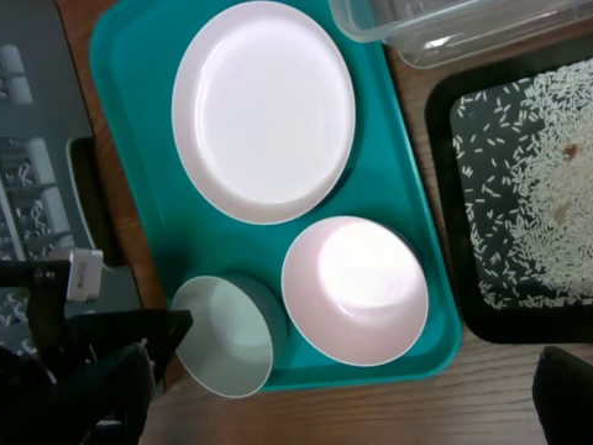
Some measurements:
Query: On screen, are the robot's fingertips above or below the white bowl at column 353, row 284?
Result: below
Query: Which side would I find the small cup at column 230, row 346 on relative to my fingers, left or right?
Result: left
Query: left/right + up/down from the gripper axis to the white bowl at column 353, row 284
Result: right by 1.0cm / down by 12.5cm
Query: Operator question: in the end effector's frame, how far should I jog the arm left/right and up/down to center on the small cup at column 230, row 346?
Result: left by 11.8cm / down by 22.4cm
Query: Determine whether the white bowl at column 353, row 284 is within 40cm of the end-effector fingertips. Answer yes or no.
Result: yes
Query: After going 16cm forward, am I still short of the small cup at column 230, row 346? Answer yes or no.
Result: yes
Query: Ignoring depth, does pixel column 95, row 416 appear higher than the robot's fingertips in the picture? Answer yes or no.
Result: no
